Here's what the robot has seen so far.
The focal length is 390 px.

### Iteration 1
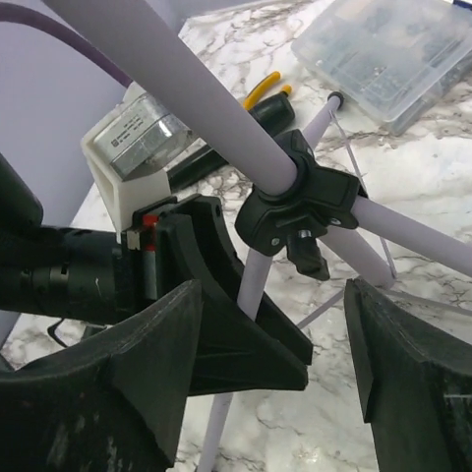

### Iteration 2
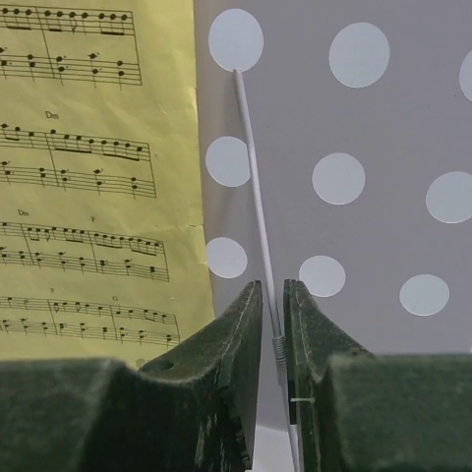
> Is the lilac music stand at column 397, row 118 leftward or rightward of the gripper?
Right
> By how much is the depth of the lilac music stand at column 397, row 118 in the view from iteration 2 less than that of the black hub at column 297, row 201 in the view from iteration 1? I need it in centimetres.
3.2 cm
